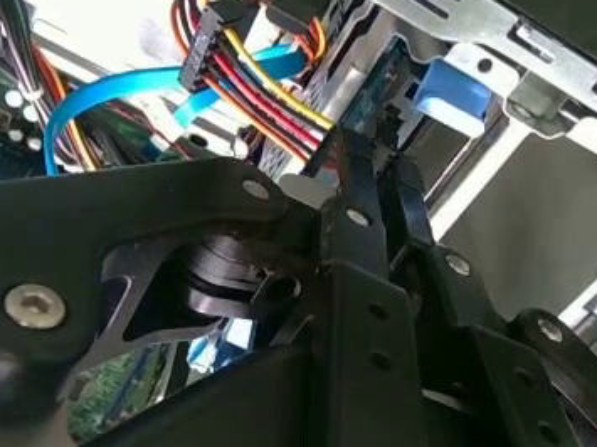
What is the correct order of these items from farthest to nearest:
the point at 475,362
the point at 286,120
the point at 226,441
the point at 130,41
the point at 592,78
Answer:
the point at 130,41, the point at 286,120, the point at 592,78, the point at 475,362, the point at 226,441

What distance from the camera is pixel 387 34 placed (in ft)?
0.514

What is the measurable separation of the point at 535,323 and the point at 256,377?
2.38 inches

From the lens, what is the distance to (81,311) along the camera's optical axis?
0.243 ft

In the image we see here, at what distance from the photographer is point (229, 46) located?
152 mm

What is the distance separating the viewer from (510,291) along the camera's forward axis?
0.775 feet

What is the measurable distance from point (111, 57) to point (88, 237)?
250 mm

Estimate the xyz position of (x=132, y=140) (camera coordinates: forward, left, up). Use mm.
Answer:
(274, 68, 34)

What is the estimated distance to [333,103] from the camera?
0.534 feet

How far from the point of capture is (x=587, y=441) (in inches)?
4.03

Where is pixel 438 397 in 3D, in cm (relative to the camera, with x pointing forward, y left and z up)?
(9.4, -2.0, -2.5)

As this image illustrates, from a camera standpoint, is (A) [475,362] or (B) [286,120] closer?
(A) [475,362]

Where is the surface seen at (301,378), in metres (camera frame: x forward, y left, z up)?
(0.084, 0.000, -0.019)

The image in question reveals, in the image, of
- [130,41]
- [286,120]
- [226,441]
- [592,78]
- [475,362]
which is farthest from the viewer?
[130,41]

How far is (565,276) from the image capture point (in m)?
0.186

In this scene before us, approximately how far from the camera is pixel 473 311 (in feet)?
0.370

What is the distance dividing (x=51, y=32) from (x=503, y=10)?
0.241 m

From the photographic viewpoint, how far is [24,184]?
3.43 inches

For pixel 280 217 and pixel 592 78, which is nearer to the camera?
pixel 280 217

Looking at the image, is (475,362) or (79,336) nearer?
(79,336)

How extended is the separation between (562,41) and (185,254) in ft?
0.274

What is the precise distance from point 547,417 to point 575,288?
0.317 feet
